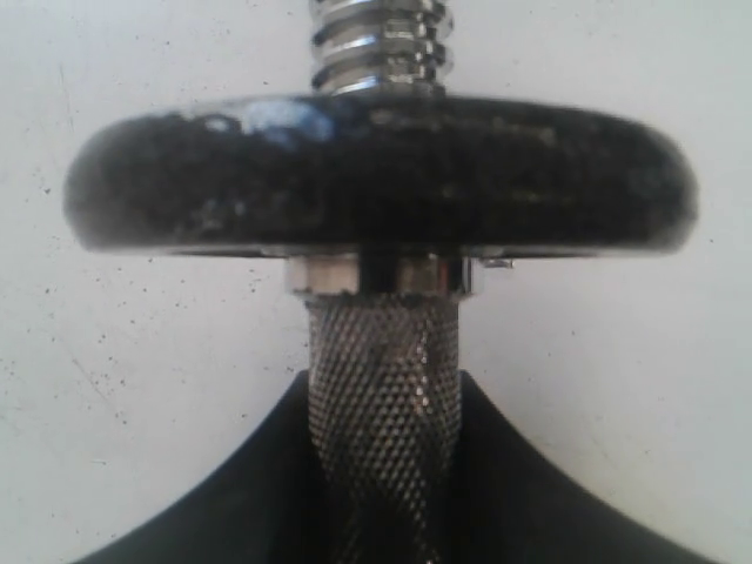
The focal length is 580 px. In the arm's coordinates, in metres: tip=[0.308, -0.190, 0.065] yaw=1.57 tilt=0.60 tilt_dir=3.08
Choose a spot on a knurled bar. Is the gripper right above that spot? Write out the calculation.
Knurled bar: pixel (382, 388)
Spot straight below the gripper: (381, 410)
Error right in the image ≈ -0.002 m
Error up in the image ≈ 0.004 m
Image right, in the arm's axes = (cos(yaw), sin(yaw)) = (cos(1.57), sin(1.57)) = (0.001, 1.000)
Image up, in the arm's axes = (-sin(yaw), cos(yaw)) = (-1.000, 0.001)
Move = error right * image right + error up * image up = -0.002 * (0.001, 1.000) + 0.004 * (-1.000, 0.001) = (-0.004, -0.002) m
Goal = tip + move = (0.308, -0.190) + (-0.004, -0.002) = (0.304, -0.192) m
Distance to move = sqrt((-0.004)^2 + (-0.002)^2) = 0.004 m
Lined up (within 0.02 m)? 0.004 < 0.02, so yes
